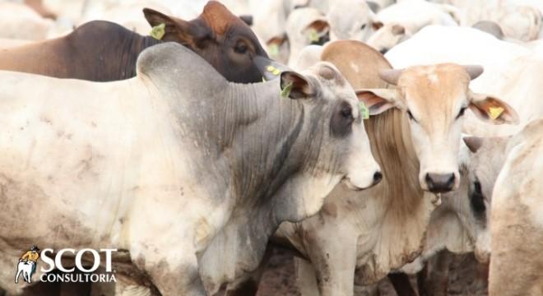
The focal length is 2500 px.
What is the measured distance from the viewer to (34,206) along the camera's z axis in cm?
1000

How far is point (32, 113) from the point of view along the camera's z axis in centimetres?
1013

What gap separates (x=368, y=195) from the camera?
499 inches

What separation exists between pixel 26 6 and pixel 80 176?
67.4 ft

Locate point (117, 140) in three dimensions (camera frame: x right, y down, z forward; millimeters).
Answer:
(-633, -32, 10266)

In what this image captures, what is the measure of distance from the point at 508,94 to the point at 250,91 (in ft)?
14.8

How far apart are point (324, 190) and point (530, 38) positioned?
39.0 feet

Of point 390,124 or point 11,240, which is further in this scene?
point 390,124

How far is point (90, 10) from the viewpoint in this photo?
91.4 ft

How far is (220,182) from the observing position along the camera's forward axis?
34.9 feet

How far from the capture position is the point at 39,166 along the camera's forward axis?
999 cm

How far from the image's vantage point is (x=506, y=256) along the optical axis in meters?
10.1

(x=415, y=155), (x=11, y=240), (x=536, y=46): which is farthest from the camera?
(x=536, y=46)

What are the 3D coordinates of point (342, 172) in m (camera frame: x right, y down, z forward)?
(0.32, 0.11, 11.30)

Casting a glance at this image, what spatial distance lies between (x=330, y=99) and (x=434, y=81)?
1.16m

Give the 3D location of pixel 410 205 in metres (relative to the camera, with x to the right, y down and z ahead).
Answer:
(0.71, 0.30, 12.78)

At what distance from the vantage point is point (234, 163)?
10.9 m

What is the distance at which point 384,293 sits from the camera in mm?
16484

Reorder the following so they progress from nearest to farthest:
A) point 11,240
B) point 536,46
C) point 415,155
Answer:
point 11,240 → point 415,155 → point 536,46

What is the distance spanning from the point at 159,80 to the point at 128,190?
2.06 ft

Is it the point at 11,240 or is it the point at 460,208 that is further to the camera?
the point at 460,208

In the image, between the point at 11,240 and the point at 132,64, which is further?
the point at 132,64

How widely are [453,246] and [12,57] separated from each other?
264 cm
